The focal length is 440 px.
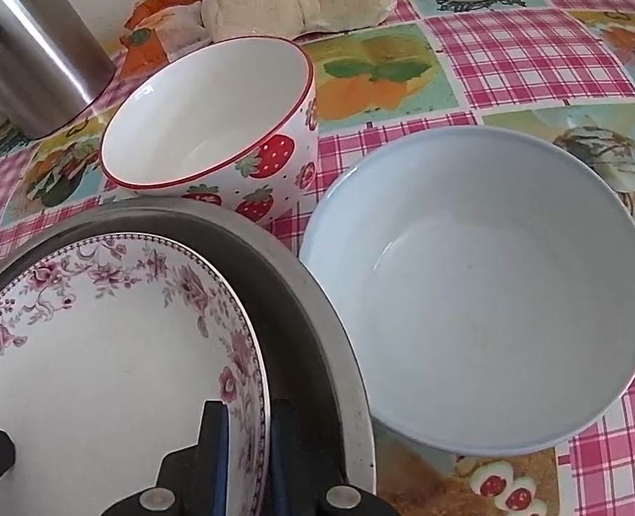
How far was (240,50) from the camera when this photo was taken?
22.6 cm

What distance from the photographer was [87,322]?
0.17 metres

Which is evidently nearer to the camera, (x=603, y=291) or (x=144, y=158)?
(x=603, y=291)

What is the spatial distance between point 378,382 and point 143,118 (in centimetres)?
18.8

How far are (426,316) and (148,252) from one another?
107mm

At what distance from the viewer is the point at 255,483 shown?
0.328 ft

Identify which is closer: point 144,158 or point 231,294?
point 231,294

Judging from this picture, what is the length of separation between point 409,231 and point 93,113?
0.34 meters

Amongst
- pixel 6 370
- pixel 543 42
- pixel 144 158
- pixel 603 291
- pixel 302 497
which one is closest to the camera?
pixel 302 497

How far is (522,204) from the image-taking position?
0.496 feet

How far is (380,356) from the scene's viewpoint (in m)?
0.14

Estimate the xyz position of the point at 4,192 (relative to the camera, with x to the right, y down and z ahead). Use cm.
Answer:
(-28.2, -6.9, 33.0)

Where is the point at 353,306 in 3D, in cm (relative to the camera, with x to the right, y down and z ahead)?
(1.2, 1.6, 15.0)

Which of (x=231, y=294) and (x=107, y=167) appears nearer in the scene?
(x=231, y=294)

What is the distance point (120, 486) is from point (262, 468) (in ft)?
0.23

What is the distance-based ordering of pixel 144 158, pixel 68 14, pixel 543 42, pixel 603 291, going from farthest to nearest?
1. pixel 68 14
2. pixel 543 42
3. pixel 144 158
4. pixel 603 291

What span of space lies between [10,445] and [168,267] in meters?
0.11

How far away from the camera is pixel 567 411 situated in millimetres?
101

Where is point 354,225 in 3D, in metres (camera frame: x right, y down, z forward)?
(0.013, -0.011, 0.155)

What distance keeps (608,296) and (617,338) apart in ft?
0.05

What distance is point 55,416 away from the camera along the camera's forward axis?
0.510 feet

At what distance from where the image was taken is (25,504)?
0.428ft

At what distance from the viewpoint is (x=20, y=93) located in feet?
1.10
